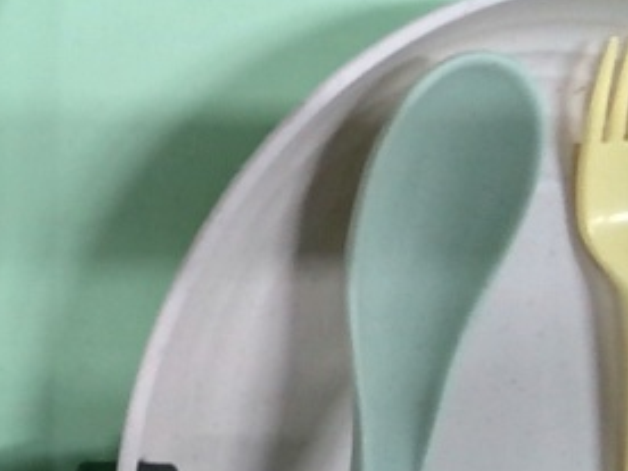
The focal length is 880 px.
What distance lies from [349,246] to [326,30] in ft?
0.145

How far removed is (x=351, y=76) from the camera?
0.498ft

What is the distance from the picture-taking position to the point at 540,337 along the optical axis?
0.655 feet

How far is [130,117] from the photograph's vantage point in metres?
0.162

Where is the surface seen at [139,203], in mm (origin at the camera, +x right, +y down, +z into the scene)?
(-33, -6, 164)

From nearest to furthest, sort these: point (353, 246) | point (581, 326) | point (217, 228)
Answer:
point (217, 228) < point (353, 246) < point (581, 326)

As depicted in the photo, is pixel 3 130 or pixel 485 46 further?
pixel 485 46

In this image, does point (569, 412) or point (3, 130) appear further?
point (569, 412)

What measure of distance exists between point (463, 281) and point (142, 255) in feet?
0.206

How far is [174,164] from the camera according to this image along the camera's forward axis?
167 mm

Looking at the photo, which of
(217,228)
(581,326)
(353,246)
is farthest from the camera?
(581,326)

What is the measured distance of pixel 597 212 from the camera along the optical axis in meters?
0.193

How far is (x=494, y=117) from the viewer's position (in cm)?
17.4

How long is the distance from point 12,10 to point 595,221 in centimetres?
12.5

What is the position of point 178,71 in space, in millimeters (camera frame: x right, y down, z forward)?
(-26, -31, 165)

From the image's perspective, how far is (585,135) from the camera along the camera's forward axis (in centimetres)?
18.8

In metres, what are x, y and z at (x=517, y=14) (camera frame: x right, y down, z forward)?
(0.037, -0.041, 0.168)

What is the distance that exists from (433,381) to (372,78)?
6.1 centimetres

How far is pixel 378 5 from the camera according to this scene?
0.599 ft

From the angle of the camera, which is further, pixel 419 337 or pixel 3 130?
pixel 419 337

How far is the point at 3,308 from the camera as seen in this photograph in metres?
0.152

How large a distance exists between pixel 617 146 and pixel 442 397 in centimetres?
6.2

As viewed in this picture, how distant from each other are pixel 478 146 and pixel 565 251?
39 mm
